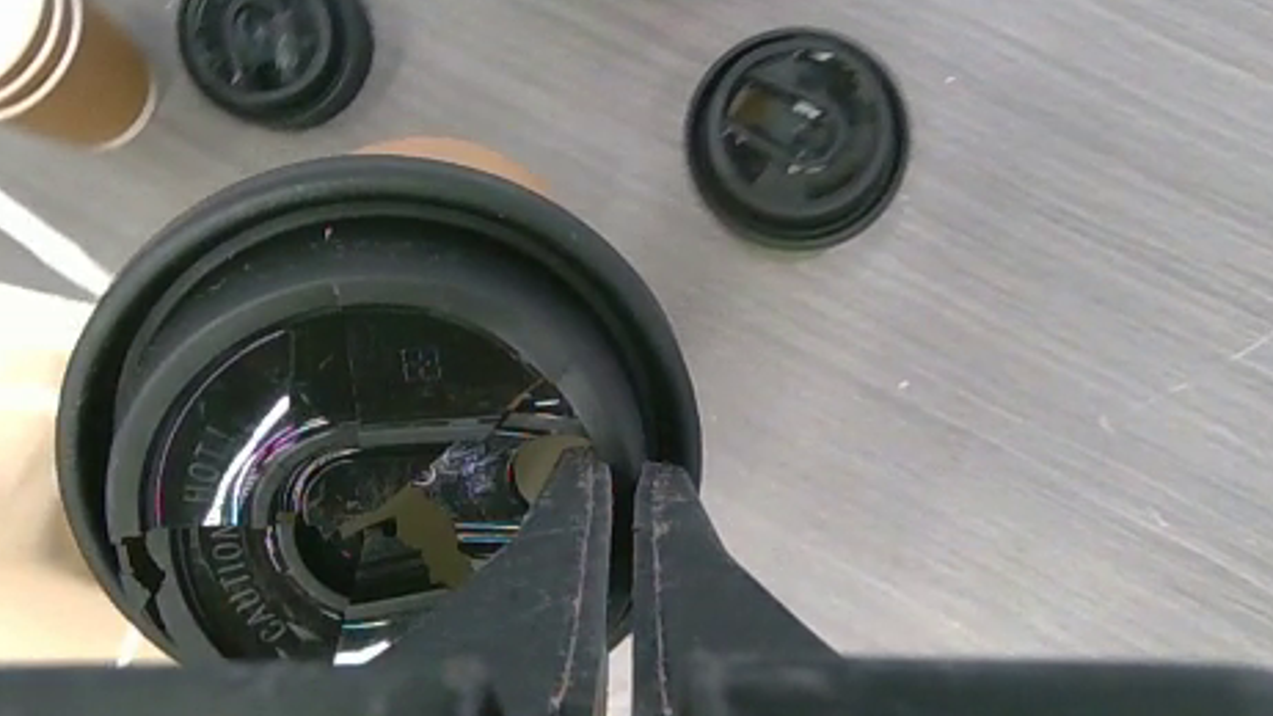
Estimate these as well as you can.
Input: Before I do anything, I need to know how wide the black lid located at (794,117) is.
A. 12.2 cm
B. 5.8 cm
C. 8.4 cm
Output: C
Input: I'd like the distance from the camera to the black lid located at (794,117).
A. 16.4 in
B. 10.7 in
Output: A
